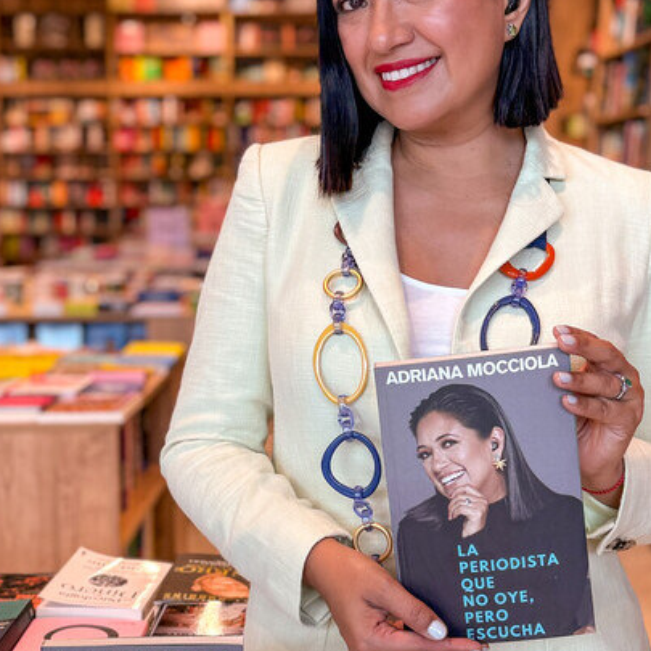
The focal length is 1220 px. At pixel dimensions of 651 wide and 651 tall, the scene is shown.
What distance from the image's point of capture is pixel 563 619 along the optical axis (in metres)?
1.14

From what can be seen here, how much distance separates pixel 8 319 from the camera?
226 inches

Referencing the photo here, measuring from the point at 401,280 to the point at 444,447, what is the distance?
0.25m

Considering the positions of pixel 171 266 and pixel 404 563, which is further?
pixel 171 266

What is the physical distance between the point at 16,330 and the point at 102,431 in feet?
8.79

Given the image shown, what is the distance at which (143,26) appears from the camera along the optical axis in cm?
1238

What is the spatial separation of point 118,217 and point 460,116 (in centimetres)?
1139

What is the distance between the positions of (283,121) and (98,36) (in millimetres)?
2043

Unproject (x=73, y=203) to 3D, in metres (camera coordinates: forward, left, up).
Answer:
(12.38, 2.56, 1.24)

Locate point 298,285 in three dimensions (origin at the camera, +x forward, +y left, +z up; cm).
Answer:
(130, 3, 4)

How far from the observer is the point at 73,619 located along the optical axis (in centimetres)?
179

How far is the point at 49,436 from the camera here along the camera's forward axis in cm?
328

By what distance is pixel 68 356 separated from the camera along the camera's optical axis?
13.6ft

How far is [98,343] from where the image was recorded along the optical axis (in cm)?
576

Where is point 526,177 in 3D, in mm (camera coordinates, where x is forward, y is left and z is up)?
(1320, -219, 161)

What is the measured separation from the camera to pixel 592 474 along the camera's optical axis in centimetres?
120

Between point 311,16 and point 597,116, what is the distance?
238 inches

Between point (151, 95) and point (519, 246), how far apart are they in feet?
37.4

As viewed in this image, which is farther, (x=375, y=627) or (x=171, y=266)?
(x=171, y=266)

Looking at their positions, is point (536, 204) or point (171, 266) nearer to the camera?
point (536, 204)

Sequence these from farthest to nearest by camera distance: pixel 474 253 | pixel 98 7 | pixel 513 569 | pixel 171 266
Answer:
1. pixel 98 7
2. pixel 171 266
3. pixel 474 253
4. pixel 513 569

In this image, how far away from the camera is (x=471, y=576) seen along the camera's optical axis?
113 cm

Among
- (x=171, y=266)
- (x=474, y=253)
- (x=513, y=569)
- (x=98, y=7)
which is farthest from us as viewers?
(x=98, y=7)
